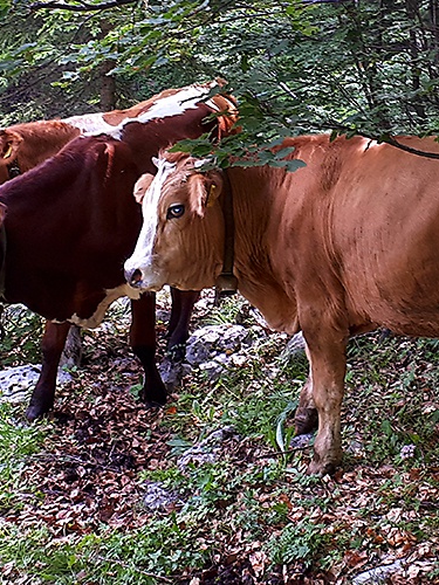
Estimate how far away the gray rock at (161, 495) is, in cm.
573.4
